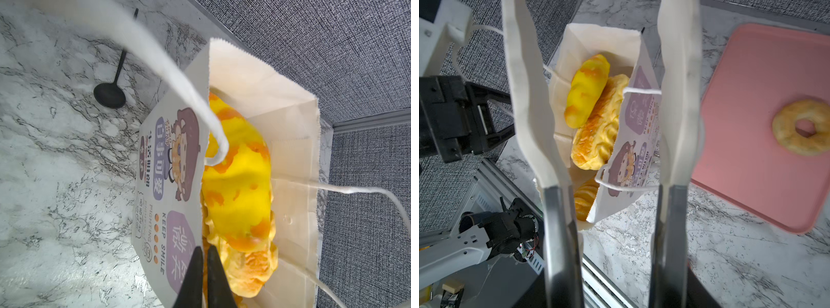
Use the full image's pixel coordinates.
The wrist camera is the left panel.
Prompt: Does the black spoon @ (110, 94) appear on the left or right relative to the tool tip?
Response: left

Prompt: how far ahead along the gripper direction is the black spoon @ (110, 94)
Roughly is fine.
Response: 25 centimetres

